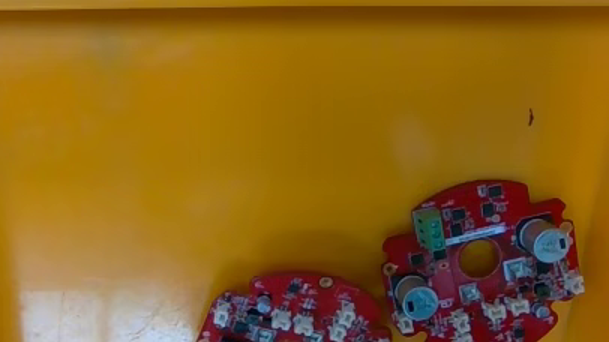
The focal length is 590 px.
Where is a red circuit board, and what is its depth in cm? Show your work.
Location: (515, 297)
Edge pixels: (387, 288), (576, 254)
Span in the image = sqrt((576 - 387)**2 + (288 - 254)**2) = 192 px
Physical span ~ 9.1 cm
Distance = focal length * physical span / span in the image = 590 * 9.1 / 192 = 28.0 cm
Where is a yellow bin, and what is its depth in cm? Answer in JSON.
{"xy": [105, 68], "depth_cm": 24.5}
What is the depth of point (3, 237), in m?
0.273
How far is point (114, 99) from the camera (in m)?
0.250
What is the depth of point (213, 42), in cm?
24.3
